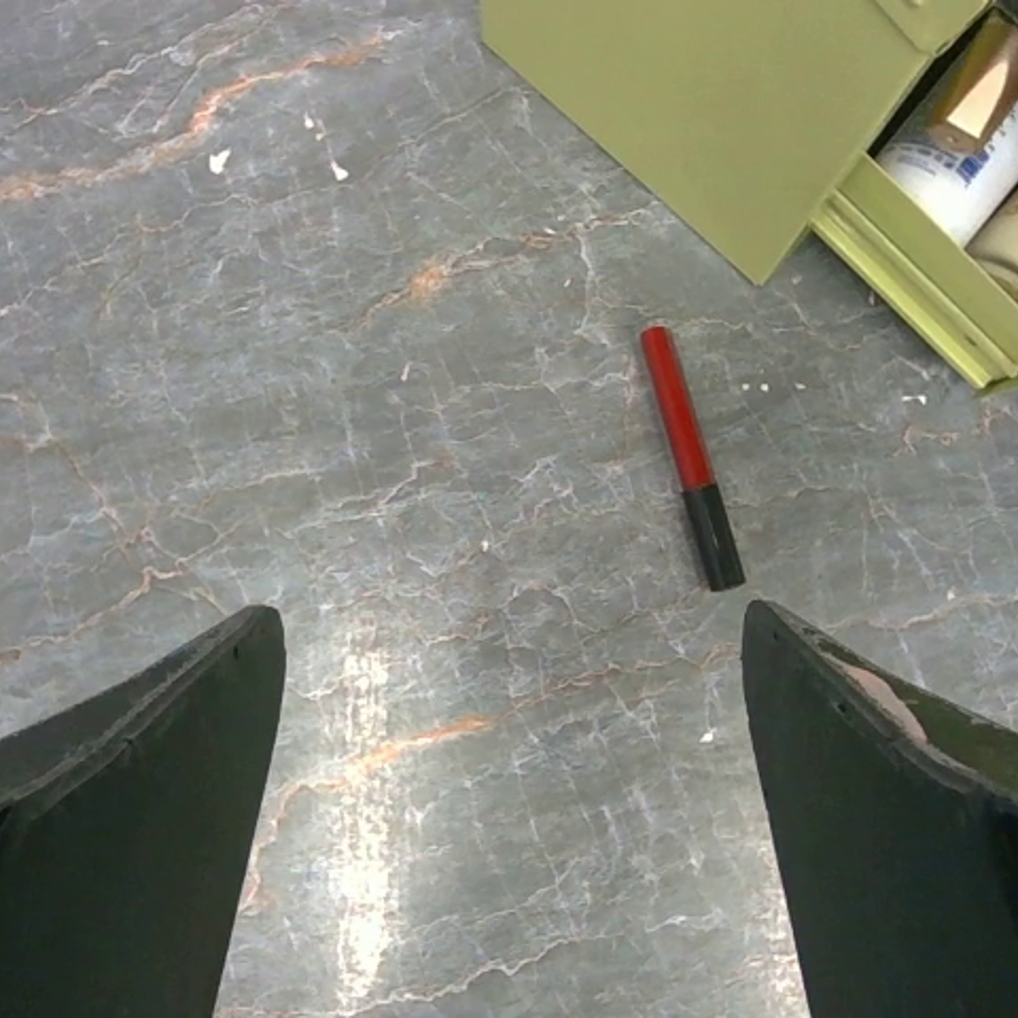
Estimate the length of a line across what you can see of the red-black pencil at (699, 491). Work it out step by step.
Physical size ≈ 10.0 cm
Opposite edges: (653, 326), (727, 587)
Size in pixels = sqrt((727 - 653)^2 + (587 - 326)^2) = 271 px
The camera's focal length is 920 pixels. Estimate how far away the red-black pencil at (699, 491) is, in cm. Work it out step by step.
Distance from the camera = focal length * physical size / size in pixels = 920 * 10.0 / 271 = 33.9 cm
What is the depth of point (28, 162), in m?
0.357
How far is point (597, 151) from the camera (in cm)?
36.1
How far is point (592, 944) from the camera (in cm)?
32.2
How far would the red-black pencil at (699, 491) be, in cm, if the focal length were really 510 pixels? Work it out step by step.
Distance from the camera = focal length * physical size / size in pixels = 510 * 10.0 / 271 = 18.8 cm
